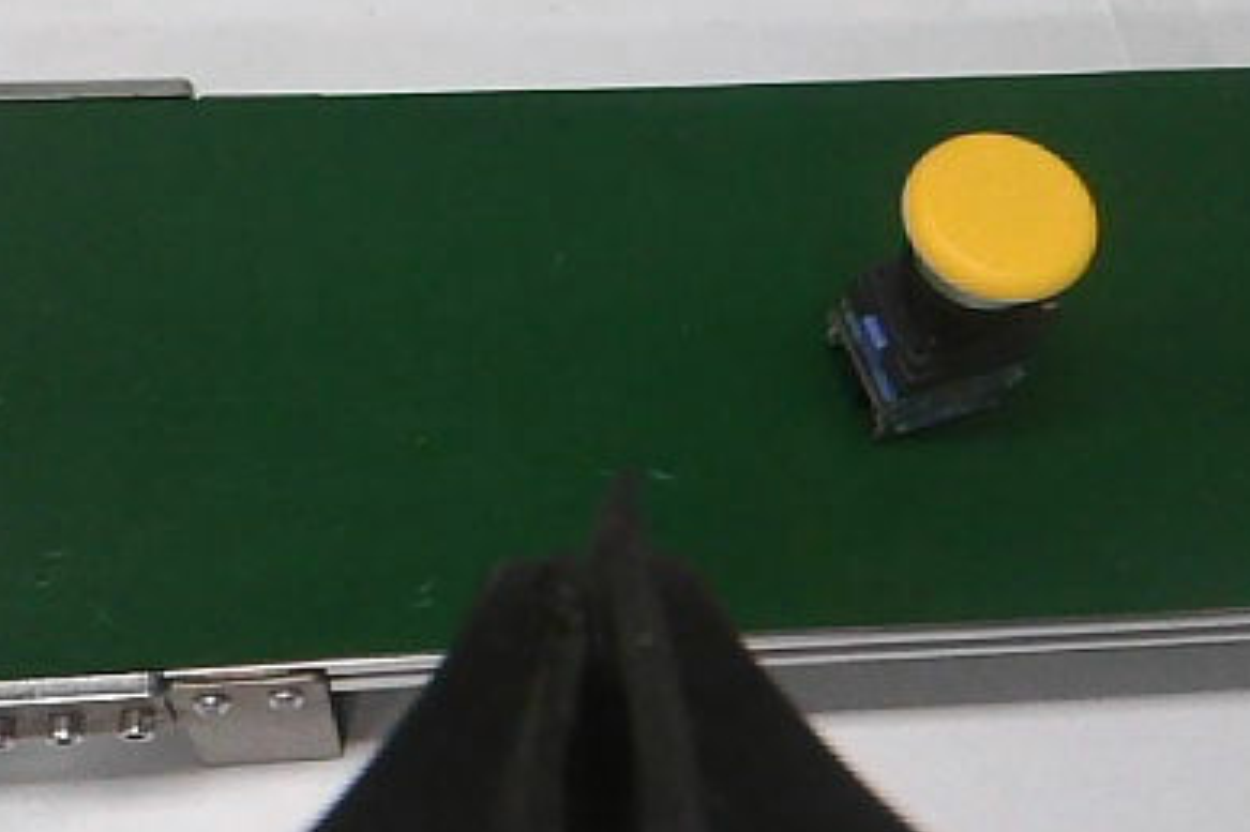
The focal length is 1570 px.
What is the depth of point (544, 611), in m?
0.103
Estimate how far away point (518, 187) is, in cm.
39.7
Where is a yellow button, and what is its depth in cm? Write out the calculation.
Location: (1000, 216)
Edge pixels: (904, 218), (1094, 218)
Size in the image = 1094 - 904 = 190 px
Physical size ≈ 3.8 cm
Distance from the camera = focal length * physical size / size in the image = 1570 * 3.8 / 190 = 31.4 cm
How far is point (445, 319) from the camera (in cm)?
37.7
